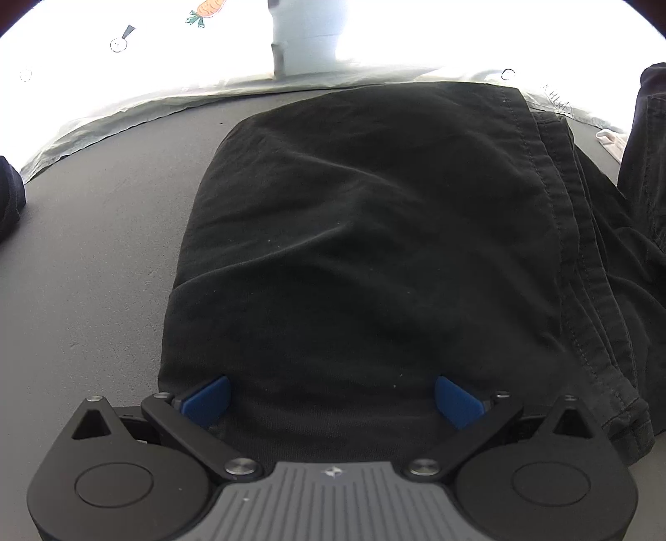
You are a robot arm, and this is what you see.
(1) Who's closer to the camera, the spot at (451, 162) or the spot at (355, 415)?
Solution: The spot at (355, 415), I think.
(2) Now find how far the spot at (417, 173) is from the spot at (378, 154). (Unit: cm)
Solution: Roughly 2.7 centimeters in a straight line.
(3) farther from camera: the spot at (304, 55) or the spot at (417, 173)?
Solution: That's the spot at (304, 55).
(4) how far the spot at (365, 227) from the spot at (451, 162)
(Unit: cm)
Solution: ~7.1 centimeters
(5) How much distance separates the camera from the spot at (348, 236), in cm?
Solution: Looks like 15.7 centimeters.
